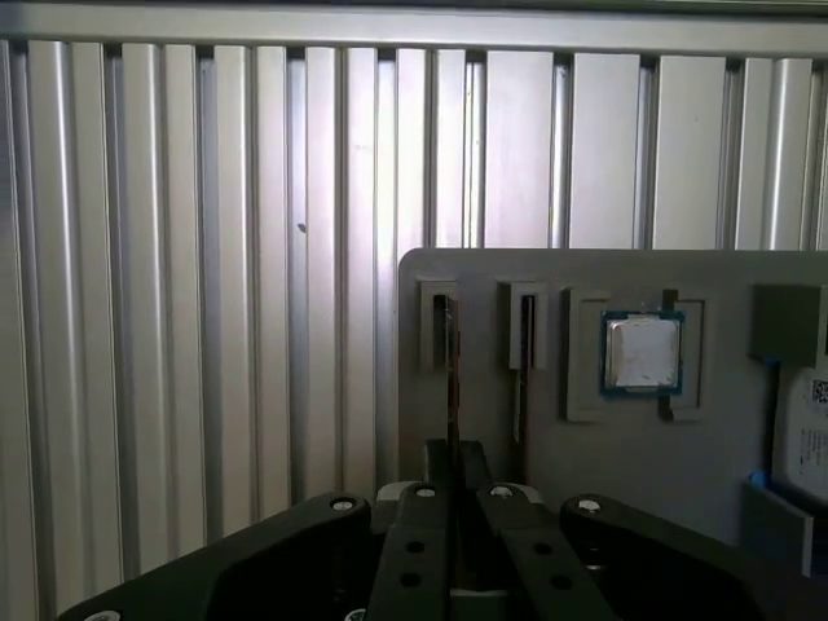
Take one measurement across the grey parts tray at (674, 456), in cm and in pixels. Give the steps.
Real size: about 17.0 cm
Edge pixels: (399, 358), (767, 396)
Apparent size = sqrt((767 - 399)^2 + (396 - 358)^2) = 370 px
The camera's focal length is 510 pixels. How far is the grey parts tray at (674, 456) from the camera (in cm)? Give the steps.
Depth = focal length * real size / apparent size = 510 * 17.0 / 370 = 23.4 cm
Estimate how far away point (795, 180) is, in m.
0.23
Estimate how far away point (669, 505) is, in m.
0.23
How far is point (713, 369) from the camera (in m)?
0.23
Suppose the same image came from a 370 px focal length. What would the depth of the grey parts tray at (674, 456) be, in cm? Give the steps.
Depth = focal length * real size / apparent size = 370 * 17.0 / 370 = 17.0 cm
